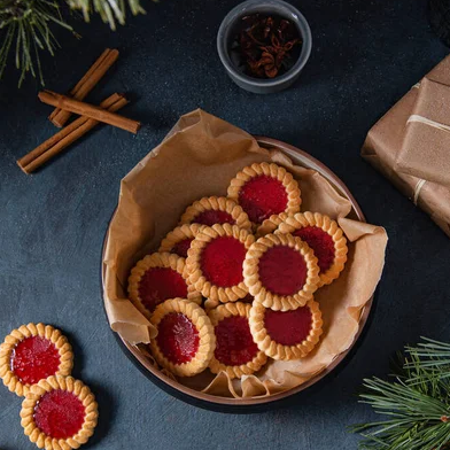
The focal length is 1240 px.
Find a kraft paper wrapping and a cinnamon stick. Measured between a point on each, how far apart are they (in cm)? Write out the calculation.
Kraft paper wrapping: at (209, 176), depth ≈ 88.0 cm
Cinnamon stick: at (67, 137), depth ≈ 90.5 cm
Difference in the image plane ≈ 10.7 cm
Depth difference = 90.5 - 88.0 = 2.5 cm
Distance = sqrt(difference in the image plane^2 + depth difference^2) = sqrt(10.7^2 + 2.5^2) = 11.0 cm
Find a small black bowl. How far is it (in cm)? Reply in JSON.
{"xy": [237, 23], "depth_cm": 88.6}
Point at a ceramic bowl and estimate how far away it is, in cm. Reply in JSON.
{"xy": [271, 398], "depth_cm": 82.6}
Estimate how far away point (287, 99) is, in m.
0.906
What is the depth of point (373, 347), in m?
0.885
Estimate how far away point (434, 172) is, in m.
0.822
